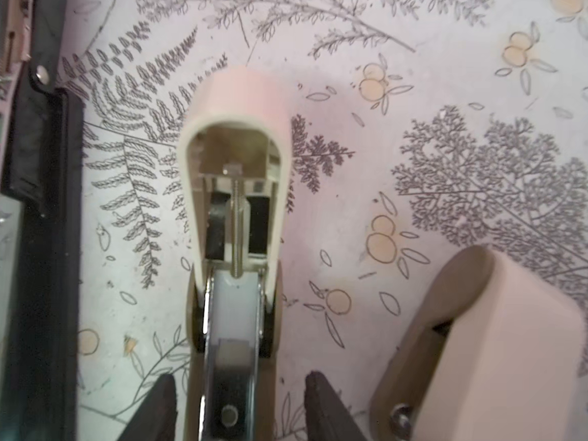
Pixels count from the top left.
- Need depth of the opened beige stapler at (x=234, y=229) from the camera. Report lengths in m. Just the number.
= 0.083
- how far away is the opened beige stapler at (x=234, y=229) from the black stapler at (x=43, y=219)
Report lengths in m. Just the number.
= 0.071
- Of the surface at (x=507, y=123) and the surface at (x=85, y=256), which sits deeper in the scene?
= surface at (x=507, y=123)
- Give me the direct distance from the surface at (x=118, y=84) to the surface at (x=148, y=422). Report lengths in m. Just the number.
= 0.118
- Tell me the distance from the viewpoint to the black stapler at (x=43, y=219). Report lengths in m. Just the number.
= 0.102
